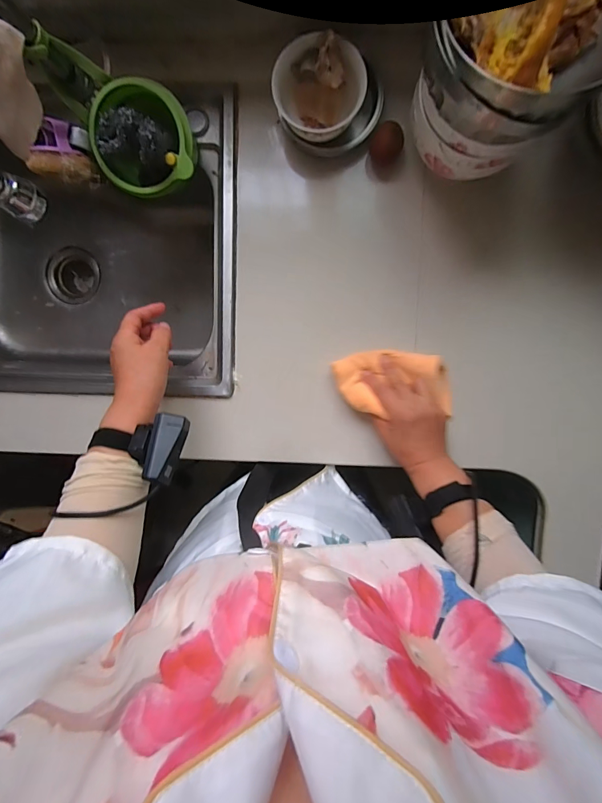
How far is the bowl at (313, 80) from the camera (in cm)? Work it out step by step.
Edges: (318, 31), (318, 144)
Physical size ≈ 14.4 cm
Apparent size = 144 − 31 = 113 px
Focal length ≈ 370 px
Distance = focal length × physical size ÷ apparent size = 370 × 14.4 ÷ 113 = 47.2 cm
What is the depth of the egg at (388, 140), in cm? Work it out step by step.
Edges: (386, 120), (386, 166)
Physical size ≈ 6.2 cm
Apparent size = 166 − 120 = 46 px
Distance = focal length × physical size ÷ apparent size = 370 × 6.2 ÷ 46 = 49.9 cm
